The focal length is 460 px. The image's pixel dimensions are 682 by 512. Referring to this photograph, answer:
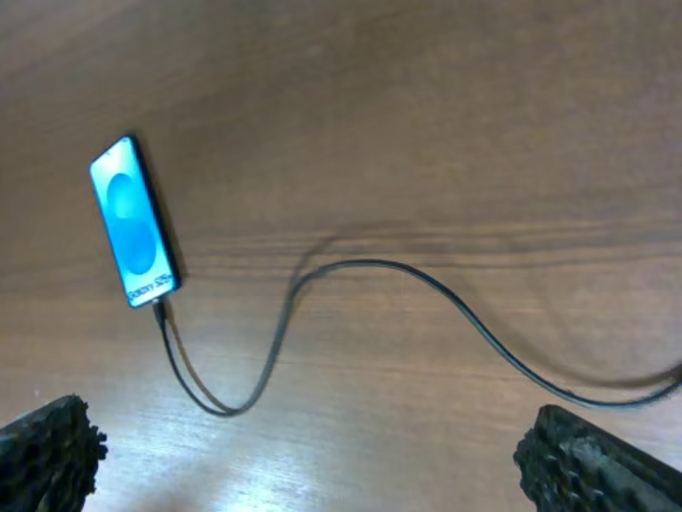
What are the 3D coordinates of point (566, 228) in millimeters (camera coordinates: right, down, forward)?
(133, -16, 279)

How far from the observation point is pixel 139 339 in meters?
0.46

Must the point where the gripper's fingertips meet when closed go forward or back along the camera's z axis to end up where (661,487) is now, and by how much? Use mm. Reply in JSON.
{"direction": "back", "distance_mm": 31}

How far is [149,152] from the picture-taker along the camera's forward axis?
17.02 inches

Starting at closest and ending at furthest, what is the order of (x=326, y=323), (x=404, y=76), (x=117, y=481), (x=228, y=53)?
(x=404, y=76) → (x=326, y=323) → (x=228, y=53) → (x=117, y=481)

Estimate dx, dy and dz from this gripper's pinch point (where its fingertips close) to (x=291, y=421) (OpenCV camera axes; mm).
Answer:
(-35, 102, 285)

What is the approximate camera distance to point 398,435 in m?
0.34

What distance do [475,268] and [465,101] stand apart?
10.7cm

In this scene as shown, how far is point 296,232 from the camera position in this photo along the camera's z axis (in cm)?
36.4

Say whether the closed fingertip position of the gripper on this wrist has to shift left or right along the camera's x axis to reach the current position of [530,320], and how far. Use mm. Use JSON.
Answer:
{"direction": "right", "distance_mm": 123}

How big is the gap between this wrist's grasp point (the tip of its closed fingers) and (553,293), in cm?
23.3

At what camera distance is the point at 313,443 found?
0.37m

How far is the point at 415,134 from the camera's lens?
12.43 inches

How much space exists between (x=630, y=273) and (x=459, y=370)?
116 mm

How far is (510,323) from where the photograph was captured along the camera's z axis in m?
0.30

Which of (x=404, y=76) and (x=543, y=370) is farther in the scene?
(x=404, y=76)

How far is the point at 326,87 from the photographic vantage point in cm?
34.3

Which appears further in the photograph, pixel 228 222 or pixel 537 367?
pixel 228 222

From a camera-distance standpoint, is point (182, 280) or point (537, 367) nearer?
point (537, 367)

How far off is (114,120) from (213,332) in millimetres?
239

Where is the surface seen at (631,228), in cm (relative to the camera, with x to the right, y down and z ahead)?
(16.2, -1.5, 26.5)

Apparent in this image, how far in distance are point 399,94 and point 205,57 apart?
0.19 meters

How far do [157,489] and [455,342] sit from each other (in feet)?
1.17

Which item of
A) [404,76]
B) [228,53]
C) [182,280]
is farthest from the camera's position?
[182,280]

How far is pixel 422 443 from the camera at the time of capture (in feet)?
1.08

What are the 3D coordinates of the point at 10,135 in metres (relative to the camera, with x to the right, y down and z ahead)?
(-0.408, -0.148, 0.542)

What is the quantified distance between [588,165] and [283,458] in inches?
12.39
